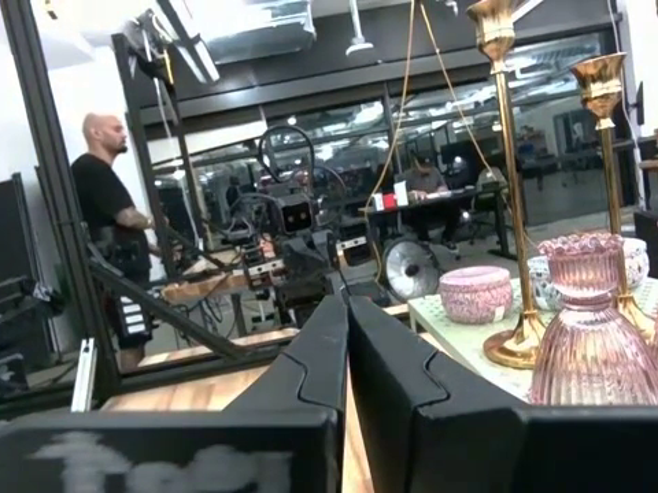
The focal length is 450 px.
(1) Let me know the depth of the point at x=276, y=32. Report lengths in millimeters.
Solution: ~3477 millimeters
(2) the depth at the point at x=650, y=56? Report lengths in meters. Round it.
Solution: ~3.46 meters
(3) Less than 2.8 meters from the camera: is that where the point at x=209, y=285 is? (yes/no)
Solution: yes
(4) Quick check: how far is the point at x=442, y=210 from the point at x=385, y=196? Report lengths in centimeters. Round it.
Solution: ~52 centimeters
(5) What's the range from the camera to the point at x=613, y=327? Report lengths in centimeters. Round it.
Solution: ~23 centimeters
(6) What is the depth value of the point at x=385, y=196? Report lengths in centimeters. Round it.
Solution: ~379 centimeters
